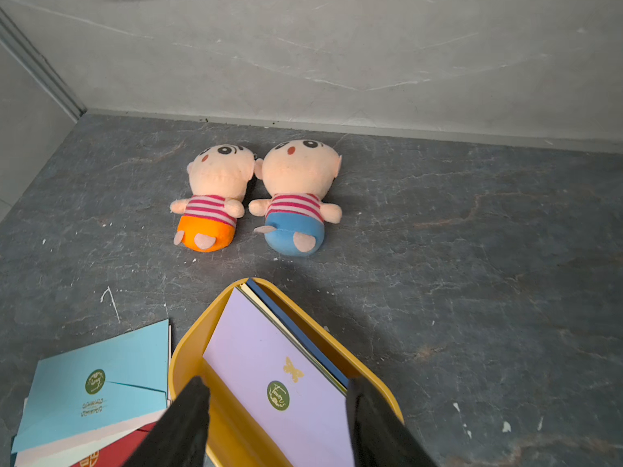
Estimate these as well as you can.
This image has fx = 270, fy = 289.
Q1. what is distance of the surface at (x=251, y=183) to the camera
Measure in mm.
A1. 478 mm

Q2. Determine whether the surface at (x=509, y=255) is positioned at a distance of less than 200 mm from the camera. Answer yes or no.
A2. no

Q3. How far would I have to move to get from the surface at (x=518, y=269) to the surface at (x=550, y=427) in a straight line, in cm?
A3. 16.5 cm

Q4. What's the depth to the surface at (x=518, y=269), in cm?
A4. 39.1 cm

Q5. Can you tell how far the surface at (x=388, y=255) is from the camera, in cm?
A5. 40.9 cm

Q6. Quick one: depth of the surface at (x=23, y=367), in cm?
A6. 37.0 cm

